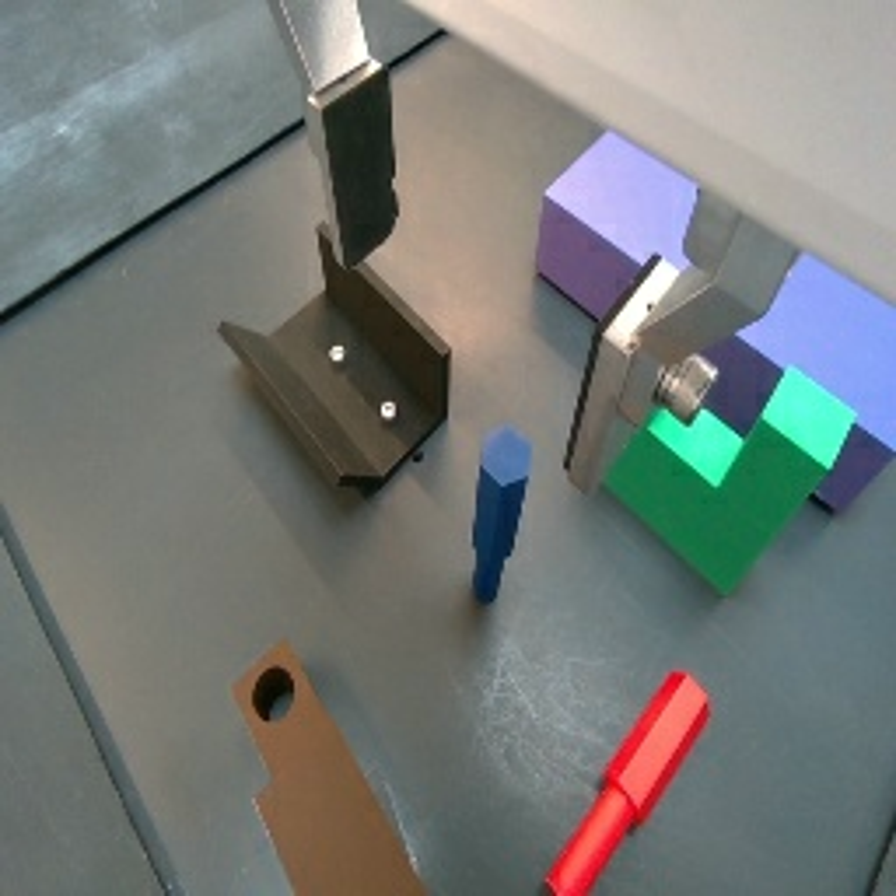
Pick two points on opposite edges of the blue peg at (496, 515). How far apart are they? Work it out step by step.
Real span ≈ 1.8 cm
Opposite edges: (476, 513), (518, 519)
Span in pixels = √((518 - 476)² + (519 - 513)²) = 42 px
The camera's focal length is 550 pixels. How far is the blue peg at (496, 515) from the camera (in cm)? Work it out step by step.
Distance from the camera = focal length × real span / span in pixels = 550 × 1.8 / 42 = 23.6 cm
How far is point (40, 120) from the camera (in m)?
0.397
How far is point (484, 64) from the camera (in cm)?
53.8
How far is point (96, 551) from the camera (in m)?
0.314
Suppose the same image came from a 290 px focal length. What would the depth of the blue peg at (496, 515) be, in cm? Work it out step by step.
Distance from the camera = focal length × real span / span in pixels = 290 × 1.8 / 42 = 12.4 cm
